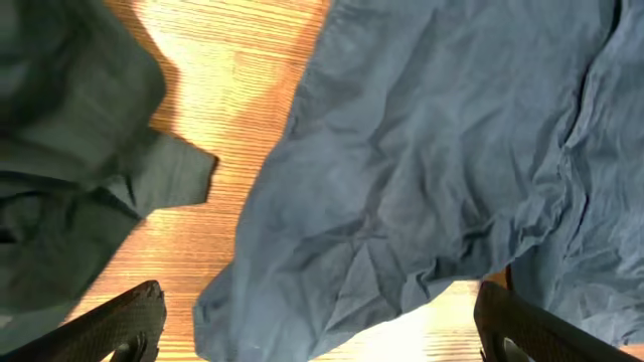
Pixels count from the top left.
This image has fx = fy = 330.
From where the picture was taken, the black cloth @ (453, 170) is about 0.270 m away.
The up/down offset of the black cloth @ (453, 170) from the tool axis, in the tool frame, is 0.038 m down.
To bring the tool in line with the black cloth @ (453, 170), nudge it right.
